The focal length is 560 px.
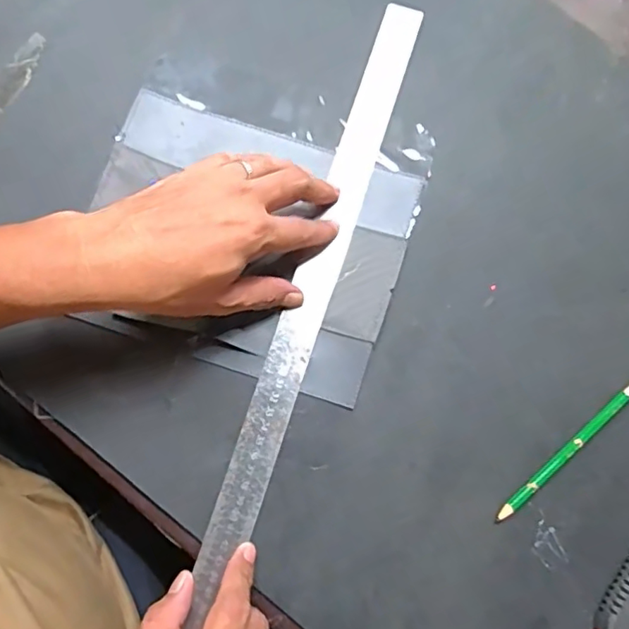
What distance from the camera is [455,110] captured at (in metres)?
0.43

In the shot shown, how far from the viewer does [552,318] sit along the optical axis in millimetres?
401

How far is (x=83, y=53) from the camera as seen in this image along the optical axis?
1.408ft

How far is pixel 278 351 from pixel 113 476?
0.448 feet

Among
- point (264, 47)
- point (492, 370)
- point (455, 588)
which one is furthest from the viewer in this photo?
point (264, 47)

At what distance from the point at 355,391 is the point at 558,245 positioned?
0.602ft

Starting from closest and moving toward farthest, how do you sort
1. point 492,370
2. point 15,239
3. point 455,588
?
1. point 15,239
2. point 455,588
3. point 492,370

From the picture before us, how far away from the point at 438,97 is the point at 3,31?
33.4 cm

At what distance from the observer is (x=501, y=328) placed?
15.72 inches

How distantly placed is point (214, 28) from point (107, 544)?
408mm

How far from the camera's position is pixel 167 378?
375 millimetres

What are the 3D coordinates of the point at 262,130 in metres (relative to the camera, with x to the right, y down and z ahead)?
(-0.039, -0.138, 0.425)

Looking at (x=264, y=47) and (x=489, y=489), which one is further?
(x=264, y=47)

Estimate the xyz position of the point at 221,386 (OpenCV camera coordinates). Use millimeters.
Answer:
(-63, 49, 375)

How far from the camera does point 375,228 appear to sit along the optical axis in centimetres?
40.6

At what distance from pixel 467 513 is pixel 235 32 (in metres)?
0.39

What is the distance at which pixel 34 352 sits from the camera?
37.5 centimetres

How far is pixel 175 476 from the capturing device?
36.2cm

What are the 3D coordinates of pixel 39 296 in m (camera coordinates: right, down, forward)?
(-0.143, -0.009, 0.286)

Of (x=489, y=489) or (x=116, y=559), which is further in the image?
(x=116, y=559)

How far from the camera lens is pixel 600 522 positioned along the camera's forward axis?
367mm

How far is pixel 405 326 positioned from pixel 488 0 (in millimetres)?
278
